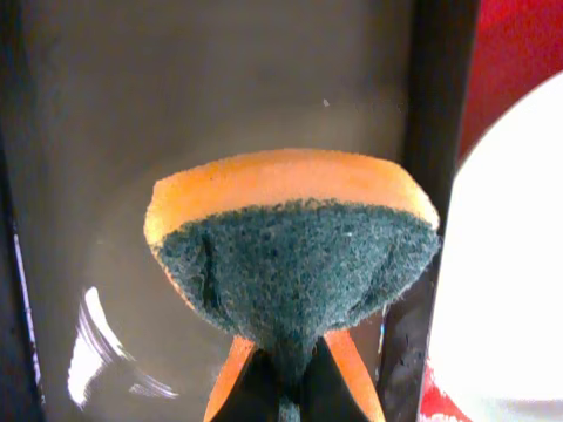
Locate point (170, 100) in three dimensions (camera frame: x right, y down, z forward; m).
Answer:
(-0.046, -0.047, 0.162)

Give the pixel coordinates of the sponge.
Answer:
(293, 251)

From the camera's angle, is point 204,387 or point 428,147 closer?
point 428,147

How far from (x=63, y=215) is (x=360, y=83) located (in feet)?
0.470

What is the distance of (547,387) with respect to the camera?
0.626 feet

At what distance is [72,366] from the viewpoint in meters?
0.194

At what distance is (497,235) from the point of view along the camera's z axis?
17.4cm

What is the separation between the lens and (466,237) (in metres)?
0.174

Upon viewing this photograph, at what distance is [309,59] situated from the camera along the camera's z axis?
0.515ft

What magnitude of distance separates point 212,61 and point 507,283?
6.67 inches

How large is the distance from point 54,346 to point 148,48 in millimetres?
150

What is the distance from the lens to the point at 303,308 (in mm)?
76

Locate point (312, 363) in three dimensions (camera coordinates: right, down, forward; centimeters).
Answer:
(0.6, 2.9, 7.1)

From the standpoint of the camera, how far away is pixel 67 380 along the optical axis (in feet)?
0.644

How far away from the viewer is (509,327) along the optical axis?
185 mm

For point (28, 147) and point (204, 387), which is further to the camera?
point (204, 387)

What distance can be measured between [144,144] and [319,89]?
0.258 ft

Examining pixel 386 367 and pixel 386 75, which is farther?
pixel 386 367
